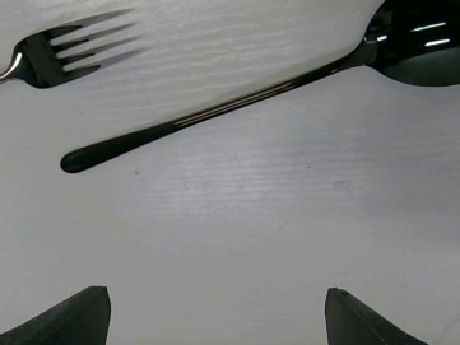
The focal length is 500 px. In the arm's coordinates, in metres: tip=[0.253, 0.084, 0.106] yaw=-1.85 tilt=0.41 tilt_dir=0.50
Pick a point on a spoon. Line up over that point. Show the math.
Spoon: pixel (459, 19)
Going straight down, the gripper lands at: (284, 167)
Error right in the image ≈ 0.057 m
Error up in the image ≈ 0.068 m
Image right, in the arm's axes = (cos(yaw), sin(yaw)) = (cos(-1.85), sin(-1.85)) = (-0.276, -0.961)
Image up, in the arm's axes = (-sin(yaw), cos(yaw)) = (0.961, -0.276)
Move = error right × image right + error up × image up = 0.057 × (-0.276, -0.961) + 0.068 × (0.961, -0.276) = (0.050, -0.074) m
Target = tip + move = (0.253, 0.084) + (0.050, -0.074) = (0.303, 0.010) m
Distance to move = √(0.050² + (-0.074)²) = 0.089 m
Lined up to begin with (within 0.02 m)? 0.089 ≥ 0.02, so no
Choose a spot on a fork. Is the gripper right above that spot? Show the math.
Fork: pixel (42, 60)
Going straight down, the gripper lands at: (284, 167)
Error right in the image ≈ -0.113 m
Error up in the image ≈ 0.041 m
Image right, in the arm's axes = (cos(yaw), sin(yaw)) = (cos(-1.85), sin(-1.85)) = (-0.276, -0.961)
Image up, in the arm's axes = (-sin(yaw), cos(yaw)) = (0.961, -0.276)
Move = error right × image right + error up × image up = -0.113 × (-0.276, -0.961) + 0.041 × (0.961, -0.276) = (0.071, 0.097) m
Target = tip + move = (0.253, 0.084) + (0.071, 0.097) = (0.324, 0.181) m
Distance to move = √(0.071² + 0.097²) = 0.120 m
Lined up (within 0.02 m)? 0.120 ≥ 0.02, so no
